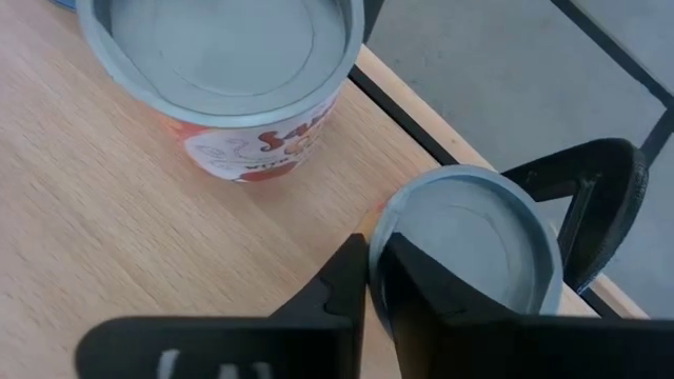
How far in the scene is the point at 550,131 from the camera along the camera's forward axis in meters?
1.157

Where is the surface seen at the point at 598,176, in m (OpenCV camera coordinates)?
(0.133, -0.008, 0.175)

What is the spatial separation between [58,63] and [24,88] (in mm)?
14

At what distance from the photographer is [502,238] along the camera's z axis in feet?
0.364

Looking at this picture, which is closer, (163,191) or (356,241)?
(356,241)

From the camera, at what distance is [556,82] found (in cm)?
120.0

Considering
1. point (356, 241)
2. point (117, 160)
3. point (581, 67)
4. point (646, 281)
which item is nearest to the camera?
point (356, 241)

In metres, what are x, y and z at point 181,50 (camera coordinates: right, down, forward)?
(-0.036, -0.032, 0.077)

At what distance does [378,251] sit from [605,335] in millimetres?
64

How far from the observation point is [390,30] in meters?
1.118

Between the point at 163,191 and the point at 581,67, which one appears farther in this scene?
the point at 581,67

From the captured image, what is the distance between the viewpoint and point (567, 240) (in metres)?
0.165

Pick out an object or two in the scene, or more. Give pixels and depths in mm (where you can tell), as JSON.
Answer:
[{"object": "small orange can", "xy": [470, 247], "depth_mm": 109}, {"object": "red-labelled can", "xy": [220, 73]}]

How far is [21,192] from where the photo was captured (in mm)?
112

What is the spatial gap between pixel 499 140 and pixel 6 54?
3.894ft

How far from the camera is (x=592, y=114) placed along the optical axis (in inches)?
47.42

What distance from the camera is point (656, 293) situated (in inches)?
43.91

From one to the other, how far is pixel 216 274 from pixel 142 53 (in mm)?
72
